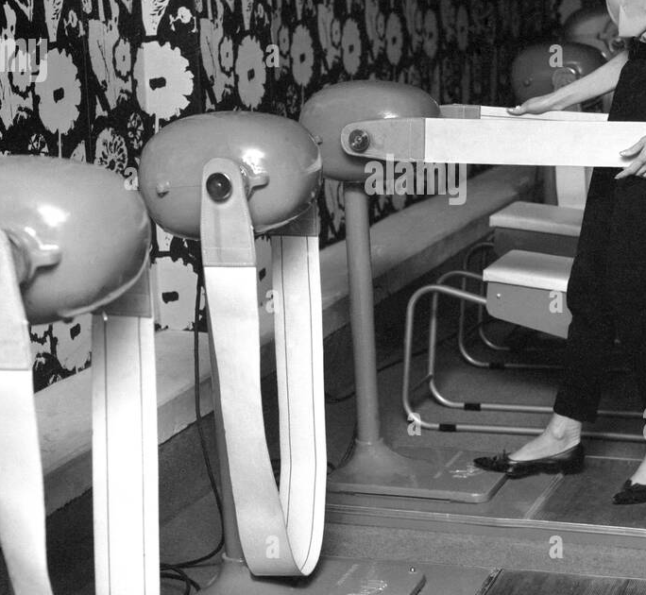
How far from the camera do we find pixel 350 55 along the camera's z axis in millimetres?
5176

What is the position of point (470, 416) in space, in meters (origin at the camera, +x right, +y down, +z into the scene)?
(0.45, 0.36, 4.08)

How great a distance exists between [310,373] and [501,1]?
4.56 m

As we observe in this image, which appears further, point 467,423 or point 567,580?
point 467,423

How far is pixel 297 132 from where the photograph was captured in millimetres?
2410

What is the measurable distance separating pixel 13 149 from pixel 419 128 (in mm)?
1058

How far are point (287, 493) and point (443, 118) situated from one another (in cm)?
83

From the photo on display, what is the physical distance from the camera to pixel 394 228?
5.29 m

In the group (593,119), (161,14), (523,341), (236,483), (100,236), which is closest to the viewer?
(100,236)

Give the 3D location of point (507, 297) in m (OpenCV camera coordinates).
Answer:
(0.54, 0.00, 3.90)

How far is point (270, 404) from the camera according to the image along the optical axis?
3785 mm

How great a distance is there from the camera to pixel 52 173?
70.1 inches

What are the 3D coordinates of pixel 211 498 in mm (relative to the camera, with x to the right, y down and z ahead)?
(-285, 513, 3497)

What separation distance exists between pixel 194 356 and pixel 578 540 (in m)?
1.09

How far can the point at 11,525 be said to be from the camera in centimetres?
181

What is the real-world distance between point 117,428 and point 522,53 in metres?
3.24

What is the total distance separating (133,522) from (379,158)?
1.23m

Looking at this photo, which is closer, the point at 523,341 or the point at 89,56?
the point at 89,56

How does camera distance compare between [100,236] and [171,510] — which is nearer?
[100,236]

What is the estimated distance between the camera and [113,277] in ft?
5.98

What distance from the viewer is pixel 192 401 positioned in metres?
3.40

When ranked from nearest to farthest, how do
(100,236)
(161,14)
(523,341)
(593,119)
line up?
(100,236)
(593,119)
(161,14)
(523,341)

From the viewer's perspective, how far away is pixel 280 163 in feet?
7.64
